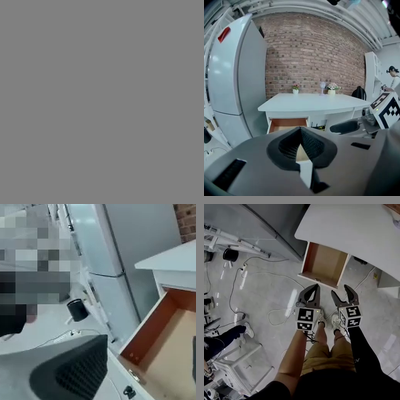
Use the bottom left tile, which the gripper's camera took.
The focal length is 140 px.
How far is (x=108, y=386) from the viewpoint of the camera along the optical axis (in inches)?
36.70

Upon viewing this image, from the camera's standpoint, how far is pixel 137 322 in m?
0.731

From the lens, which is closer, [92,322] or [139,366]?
[139,366]

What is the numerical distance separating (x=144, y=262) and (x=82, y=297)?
1719mm

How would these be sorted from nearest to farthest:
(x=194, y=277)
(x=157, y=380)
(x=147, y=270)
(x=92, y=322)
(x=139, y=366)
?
(x=194, y=277) < (x=157, y=380) < (x=139, y=366) < (x=147, y=270) < (x=92, y=322)

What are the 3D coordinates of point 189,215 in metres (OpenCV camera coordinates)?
(0.562, -0.551, 0.636)

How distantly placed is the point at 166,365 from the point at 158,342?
0.097m

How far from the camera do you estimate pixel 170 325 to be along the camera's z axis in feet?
1.571

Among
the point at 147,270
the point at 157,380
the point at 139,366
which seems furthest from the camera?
the point at 147,270

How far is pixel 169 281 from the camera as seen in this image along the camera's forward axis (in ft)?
1.292

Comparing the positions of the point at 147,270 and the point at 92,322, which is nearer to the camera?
the point at 147,270

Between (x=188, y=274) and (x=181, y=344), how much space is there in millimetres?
239

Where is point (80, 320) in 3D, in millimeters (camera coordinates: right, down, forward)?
(-246, 258, 2080)

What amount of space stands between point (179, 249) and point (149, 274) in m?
0.264

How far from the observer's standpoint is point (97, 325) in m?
1.758

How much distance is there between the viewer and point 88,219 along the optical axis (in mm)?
627

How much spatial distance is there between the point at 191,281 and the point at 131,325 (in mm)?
496

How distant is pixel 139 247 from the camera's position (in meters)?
0.641

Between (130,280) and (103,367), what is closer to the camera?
(103,367)

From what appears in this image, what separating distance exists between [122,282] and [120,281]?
0.037 ft

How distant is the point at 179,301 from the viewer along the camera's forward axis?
1.442 ft

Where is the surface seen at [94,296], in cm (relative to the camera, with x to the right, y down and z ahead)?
(-3.2, -4.6, 123.1)

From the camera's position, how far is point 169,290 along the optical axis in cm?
43.8
